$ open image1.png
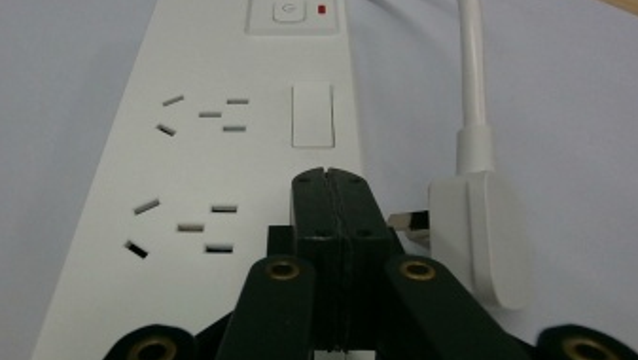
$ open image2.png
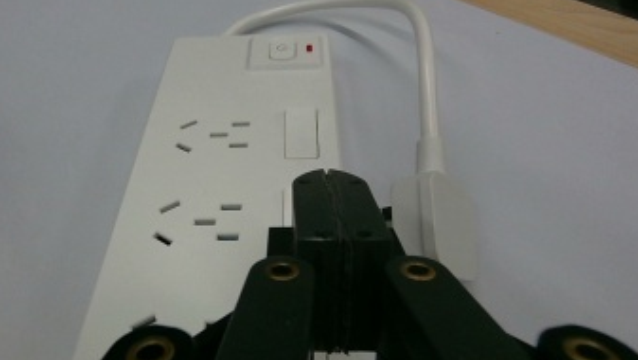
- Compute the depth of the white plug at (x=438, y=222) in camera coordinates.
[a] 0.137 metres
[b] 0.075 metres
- a
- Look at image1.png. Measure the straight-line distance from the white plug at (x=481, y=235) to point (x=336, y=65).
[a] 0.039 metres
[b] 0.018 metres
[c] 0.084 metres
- c
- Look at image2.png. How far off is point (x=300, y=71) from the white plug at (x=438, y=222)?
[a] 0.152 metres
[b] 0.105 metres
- b
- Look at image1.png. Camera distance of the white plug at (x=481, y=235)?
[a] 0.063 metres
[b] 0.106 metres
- b
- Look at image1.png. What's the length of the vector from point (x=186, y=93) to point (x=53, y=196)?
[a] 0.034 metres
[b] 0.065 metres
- b
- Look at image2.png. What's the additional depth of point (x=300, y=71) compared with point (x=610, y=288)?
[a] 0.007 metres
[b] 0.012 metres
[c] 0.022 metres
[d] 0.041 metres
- d
